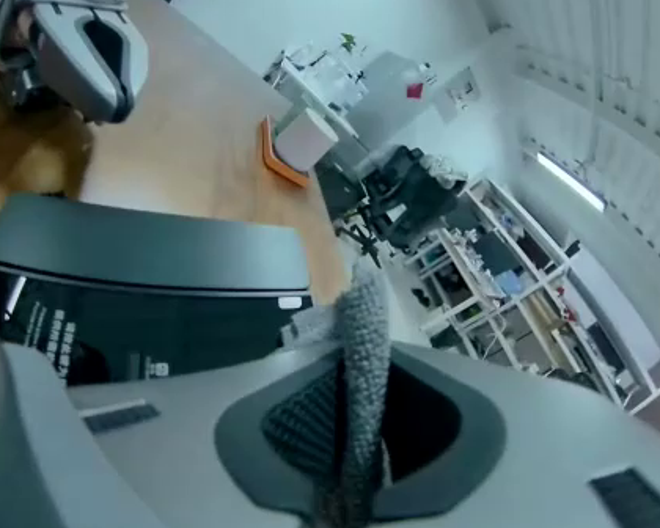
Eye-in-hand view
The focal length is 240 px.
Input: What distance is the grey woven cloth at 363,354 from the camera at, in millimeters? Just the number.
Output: 91
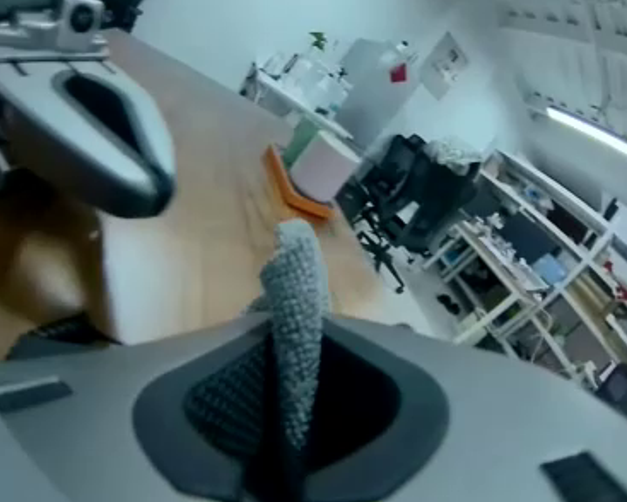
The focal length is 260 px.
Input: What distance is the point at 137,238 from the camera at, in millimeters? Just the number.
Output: 183
